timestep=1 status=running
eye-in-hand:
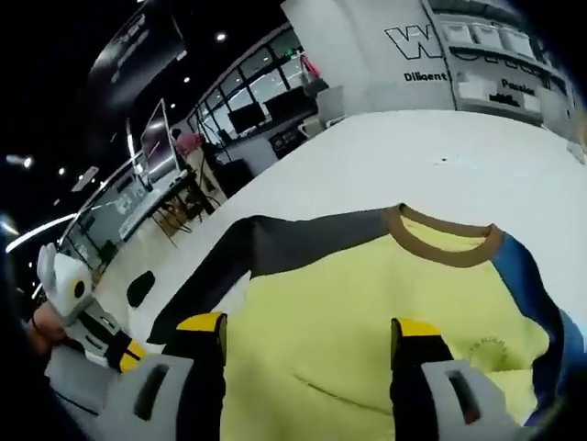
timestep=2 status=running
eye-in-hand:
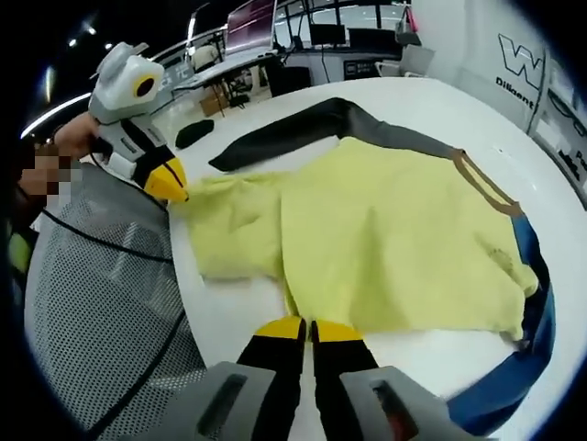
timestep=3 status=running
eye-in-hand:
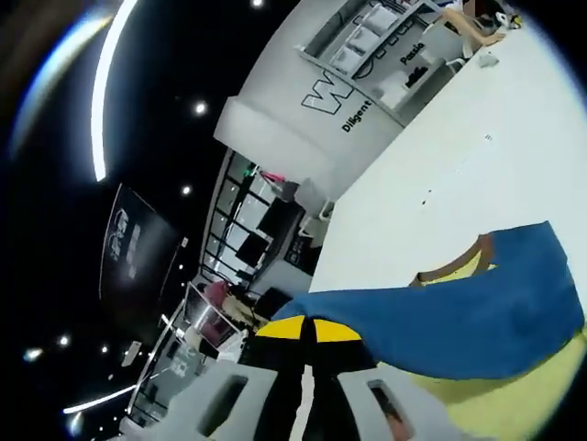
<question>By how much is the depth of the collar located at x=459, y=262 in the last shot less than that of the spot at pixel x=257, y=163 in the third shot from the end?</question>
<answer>195.3 centimeters</answer>
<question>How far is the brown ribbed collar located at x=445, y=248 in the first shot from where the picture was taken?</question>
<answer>15.3 centimeters</answer>
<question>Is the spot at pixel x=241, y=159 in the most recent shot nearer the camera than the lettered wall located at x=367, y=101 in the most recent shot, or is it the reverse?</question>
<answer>the lettered wall located at x=367, y=101 in the most recent shot</answer>
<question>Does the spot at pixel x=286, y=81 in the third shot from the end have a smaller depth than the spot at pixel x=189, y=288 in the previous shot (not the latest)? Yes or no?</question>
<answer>no</answer>
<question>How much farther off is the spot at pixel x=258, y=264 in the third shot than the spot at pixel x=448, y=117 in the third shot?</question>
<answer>236.8 centimeters</answer>
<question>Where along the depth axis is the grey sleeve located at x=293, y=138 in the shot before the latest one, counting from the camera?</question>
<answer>24.4 centimeters</answer>
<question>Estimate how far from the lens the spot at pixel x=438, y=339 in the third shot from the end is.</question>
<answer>6.7 centimeters</answer>
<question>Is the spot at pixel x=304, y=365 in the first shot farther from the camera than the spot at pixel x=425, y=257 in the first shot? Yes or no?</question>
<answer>no</answer>
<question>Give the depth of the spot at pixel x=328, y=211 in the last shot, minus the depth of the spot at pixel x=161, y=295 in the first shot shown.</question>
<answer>186.8 centimeters</answer>
